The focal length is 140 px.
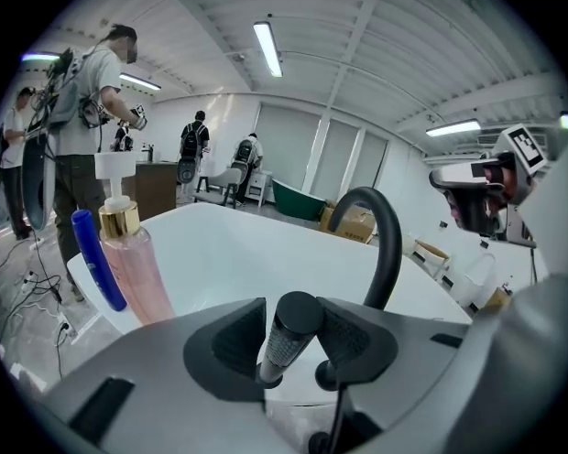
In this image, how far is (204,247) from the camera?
74.6 centimetres

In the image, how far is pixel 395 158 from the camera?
280.2 centimetres

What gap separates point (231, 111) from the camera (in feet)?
9.43

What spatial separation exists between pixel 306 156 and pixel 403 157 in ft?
8.64

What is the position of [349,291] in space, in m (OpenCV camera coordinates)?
(0.342, 0.339, 0.643)

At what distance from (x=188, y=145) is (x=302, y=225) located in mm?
2519

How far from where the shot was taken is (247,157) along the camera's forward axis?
239.7cm

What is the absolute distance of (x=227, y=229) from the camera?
774 millimetres

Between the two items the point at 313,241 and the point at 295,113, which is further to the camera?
the point at 295,113

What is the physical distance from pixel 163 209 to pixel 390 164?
452.6 cm

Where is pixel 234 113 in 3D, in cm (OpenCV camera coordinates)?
(-126.5, -289.6, 289.7)

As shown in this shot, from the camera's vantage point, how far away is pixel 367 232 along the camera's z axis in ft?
6.83

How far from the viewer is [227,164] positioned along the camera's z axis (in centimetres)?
332.8

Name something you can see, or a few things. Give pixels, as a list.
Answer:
- holder (266, 380)

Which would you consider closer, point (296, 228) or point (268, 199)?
point (296, 228)

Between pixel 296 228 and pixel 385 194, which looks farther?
pixel 385 194

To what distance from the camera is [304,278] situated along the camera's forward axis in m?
0.69

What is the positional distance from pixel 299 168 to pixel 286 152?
53.0cm
